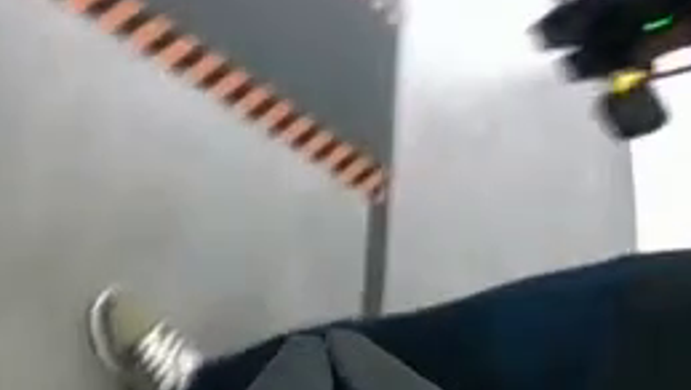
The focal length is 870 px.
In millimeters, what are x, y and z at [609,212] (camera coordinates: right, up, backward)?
(840, -59, -2897)

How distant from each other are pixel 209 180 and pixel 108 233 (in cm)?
25.0

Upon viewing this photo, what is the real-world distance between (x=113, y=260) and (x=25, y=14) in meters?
0.395

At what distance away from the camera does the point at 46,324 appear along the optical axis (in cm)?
118.7

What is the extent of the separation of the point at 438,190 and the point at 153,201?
2.913ft

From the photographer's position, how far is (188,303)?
1.400 meters

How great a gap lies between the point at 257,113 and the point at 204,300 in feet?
1.296

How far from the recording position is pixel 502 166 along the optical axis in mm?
2378

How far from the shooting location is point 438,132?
2.157 meters

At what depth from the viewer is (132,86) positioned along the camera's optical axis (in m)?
1.403

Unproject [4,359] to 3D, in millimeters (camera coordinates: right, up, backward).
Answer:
(-465, -223, -1124)

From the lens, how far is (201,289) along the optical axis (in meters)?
1.428

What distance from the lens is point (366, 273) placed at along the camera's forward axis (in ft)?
5.946

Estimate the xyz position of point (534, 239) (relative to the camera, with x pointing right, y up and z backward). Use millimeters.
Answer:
(511, -123, -2450)

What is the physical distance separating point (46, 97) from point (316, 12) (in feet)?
2.422

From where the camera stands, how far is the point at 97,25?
1.376 meters

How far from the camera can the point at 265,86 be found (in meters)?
1.667
